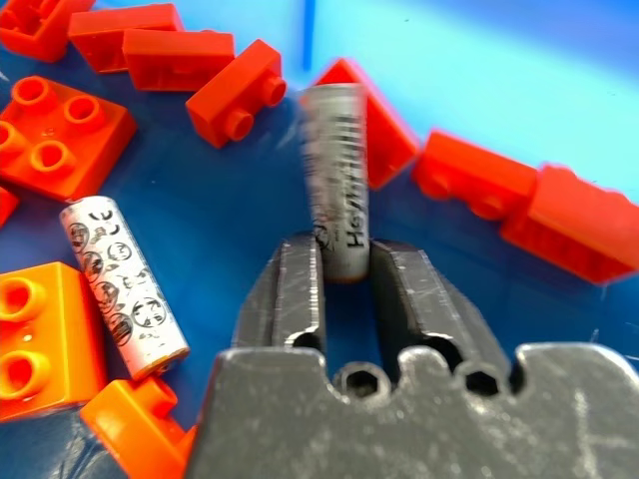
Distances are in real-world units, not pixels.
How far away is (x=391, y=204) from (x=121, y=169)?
0.082m

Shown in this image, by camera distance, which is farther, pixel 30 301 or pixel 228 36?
pixel 228 36

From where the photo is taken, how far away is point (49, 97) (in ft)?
0.357

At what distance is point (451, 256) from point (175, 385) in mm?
82

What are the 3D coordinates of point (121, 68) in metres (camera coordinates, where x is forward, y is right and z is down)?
(0.125, -0.062, -0.054)

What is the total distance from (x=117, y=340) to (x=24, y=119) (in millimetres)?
70

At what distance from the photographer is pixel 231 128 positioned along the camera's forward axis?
0.114 meters

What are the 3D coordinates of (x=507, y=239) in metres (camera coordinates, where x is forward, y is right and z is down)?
(0.115, 0.056, 0.000)

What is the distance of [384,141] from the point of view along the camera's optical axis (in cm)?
10.7

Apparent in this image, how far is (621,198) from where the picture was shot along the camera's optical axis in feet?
0.333

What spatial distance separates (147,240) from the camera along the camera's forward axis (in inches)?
4.36

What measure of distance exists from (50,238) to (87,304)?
0.027 m

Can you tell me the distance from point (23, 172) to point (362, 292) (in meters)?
0.097

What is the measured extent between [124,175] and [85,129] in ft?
0.052

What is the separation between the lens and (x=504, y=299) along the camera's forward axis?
11.0 centimetres

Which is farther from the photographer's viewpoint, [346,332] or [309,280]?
[346,332]

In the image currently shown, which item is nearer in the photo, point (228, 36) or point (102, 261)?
point (102, 261)

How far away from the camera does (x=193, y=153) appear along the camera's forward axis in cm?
12.1

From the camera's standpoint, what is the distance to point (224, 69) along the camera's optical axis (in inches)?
4.48

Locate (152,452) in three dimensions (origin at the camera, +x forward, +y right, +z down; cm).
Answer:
(7.9, -3.3, 4.3)

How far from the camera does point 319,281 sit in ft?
0.257
